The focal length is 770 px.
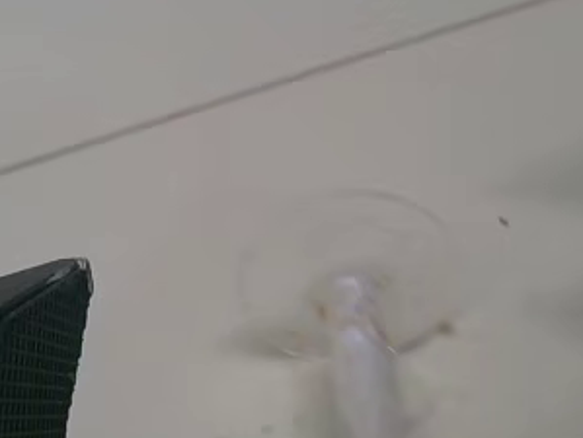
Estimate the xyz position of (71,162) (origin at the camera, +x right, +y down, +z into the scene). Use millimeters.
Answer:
(-96, -25, 337)

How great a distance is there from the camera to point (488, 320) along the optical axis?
27.4 cm

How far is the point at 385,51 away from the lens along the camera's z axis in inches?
16.68

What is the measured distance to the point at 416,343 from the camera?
0.868 ft

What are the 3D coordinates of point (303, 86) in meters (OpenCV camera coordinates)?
(0.006, -0.067, 0.389)

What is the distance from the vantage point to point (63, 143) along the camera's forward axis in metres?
0.347

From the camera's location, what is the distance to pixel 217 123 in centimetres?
36.2

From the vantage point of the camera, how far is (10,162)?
0.335m

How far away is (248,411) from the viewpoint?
24.2 cm

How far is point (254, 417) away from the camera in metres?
0.241

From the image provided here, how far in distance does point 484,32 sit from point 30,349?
40.7 centimetres

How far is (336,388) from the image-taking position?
249 mm

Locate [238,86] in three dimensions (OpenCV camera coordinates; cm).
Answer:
(-2.6, -6.7, 38.7)
